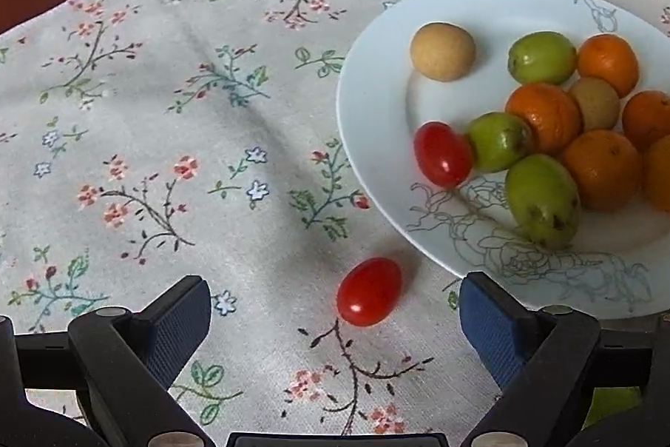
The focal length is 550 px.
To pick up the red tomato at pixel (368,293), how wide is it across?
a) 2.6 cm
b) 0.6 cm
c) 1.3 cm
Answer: a) 2.6 cm
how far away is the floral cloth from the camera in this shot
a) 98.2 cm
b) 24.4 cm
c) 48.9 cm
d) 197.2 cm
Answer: b) 24.4 cm
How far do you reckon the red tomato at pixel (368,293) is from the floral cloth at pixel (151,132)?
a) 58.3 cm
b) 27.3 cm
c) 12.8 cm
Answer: c) 12.8 cm
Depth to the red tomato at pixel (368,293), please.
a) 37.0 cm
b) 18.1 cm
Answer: b) 18.1 cm
